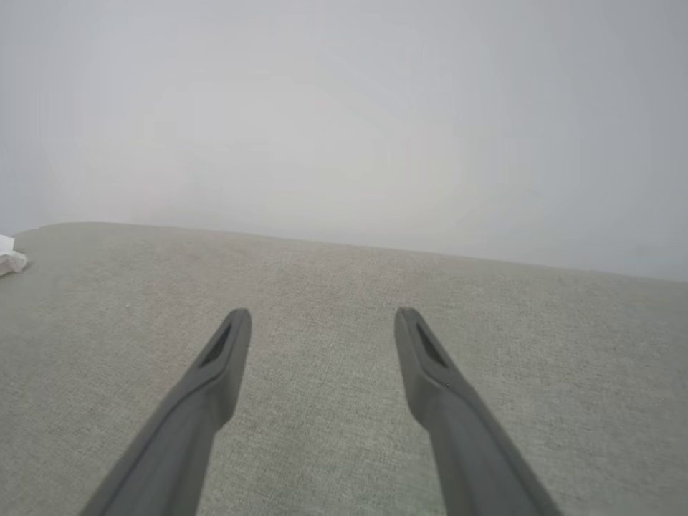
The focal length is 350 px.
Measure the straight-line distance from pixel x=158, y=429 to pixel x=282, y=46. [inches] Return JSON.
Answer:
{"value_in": 18.5}
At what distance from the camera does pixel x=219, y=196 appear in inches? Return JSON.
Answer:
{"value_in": 22.4}
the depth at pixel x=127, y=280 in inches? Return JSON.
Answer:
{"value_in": 12.6}
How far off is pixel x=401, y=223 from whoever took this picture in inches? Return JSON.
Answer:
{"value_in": 19.9}
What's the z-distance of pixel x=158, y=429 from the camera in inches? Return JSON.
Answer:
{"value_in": 2.7}
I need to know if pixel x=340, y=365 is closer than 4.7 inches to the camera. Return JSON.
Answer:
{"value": false}
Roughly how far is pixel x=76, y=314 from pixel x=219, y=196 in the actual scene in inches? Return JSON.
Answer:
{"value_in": 12.9}
